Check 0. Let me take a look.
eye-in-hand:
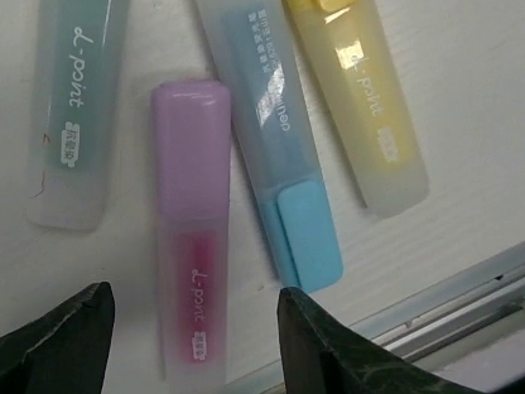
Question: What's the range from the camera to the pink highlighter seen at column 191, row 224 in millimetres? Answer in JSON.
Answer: {"answer_mm": 156}

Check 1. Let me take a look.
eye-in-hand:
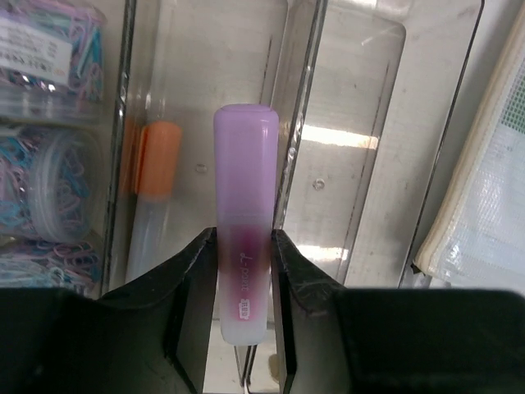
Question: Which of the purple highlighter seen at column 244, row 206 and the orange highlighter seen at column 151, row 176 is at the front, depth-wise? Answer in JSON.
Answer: {"answer": "purple highlighter"}

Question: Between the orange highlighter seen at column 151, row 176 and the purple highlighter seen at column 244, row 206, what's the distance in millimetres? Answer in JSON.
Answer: {"answer_mm": 84}

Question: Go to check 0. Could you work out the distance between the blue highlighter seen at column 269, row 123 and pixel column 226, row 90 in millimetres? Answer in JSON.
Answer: {"answer_mm": 17}

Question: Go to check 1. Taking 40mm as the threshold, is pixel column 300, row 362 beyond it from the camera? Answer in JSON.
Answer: {"answer": true}

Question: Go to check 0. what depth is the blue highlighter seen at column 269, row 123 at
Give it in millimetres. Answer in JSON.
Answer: {"answer_mm": 156}

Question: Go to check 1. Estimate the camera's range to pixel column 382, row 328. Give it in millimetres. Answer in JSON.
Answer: {"answer_mm": 32}

